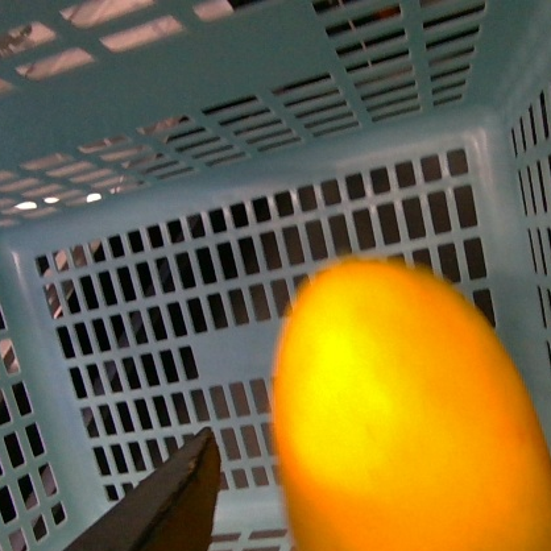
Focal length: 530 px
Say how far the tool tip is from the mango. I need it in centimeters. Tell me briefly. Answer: Measured at the fingertips, my distance to the mango is 1.8 cm.
